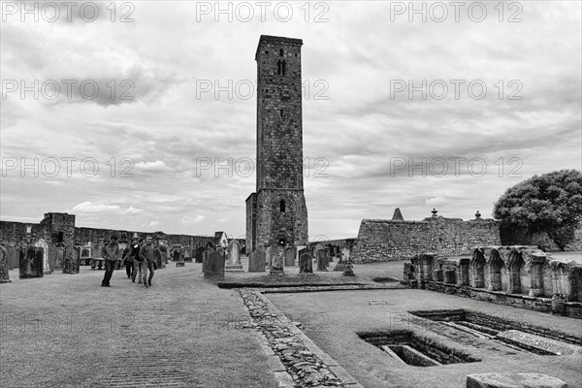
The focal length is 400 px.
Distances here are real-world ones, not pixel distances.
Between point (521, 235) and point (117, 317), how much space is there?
3257 cm

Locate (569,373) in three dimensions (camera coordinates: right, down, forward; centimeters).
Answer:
(355, 229, 512)

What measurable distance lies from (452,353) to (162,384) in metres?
4.33

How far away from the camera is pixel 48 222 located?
92.4 feet

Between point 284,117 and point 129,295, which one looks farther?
point 284,117

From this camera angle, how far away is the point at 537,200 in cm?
3142

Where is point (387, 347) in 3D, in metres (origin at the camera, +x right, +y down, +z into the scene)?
(1.66, 2.65, 6.95)

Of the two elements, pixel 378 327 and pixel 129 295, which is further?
pixel 129 295

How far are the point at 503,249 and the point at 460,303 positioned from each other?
195 cm

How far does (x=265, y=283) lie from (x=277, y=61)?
26122 millimetres

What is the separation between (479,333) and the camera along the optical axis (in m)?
8.20

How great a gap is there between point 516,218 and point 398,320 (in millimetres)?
27617

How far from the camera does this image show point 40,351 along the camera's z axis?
5.27 metres

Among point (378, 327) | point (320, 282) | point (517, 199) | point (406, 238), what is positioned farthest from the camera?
point (517, 199)

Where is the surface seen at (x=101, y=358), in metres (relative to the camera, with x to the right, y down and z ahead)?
(-2.37, 2.06, 5.04)

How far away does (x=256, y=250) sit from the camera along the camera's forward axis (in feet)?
65.3

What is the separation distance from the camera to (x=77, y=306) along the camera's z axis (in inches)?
351

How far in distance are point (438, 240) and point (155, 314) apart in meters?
23.5

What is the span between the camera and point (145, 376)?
4.43 meters

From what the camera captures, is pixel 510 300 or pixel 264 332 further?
pixel 510 300

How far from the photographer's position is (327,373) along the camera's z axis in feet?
14.8

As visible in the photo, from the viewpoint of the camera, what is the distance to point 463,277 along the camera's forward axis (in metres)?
13.0

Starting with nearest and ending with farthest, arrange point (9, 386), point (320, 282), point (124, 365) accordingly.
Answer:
point (9, 386) → point (124, 365) → point (320, 282)
